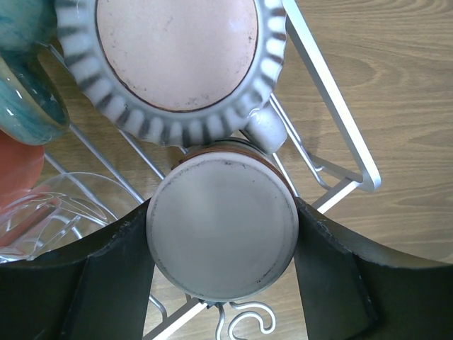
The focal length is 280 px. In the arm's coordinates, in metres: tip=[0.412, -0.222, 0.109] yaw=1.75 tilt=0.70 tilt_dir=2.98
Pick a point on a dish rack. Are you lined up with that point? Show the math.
Dish rack: pixel (333, 97)
Going straight down, the gripper lands at: (225, 204)
Offset right in the image ~ 0.066 m
Offset up in the image ~ 0.056 m
Image right, in the arm's axes = (cos(yaw), sin(yaw)) = (cos(1.75), sin(1.75)) = (-0.178, 0.984)
Image up, in the arm's axes = (-sin(yaw), cos(yaw)) = (-0.984, -0.178)
Move = offset right * image right + offset up * image up = 0.066 * (-0.178, 0.984) + 0.056 * (-0.984, -0.178) = (-0.067, 0.055) m
Goal = tip + move = (0.412, -0.222) + (-0.067, 0.055) = (0.345, -0.167) m
Length of the move = sqrt((-0.067)**2 + 0.055**2) = 0.087 m
Lined up (within 0.02 m)? 0.087 >= 0.02, so no
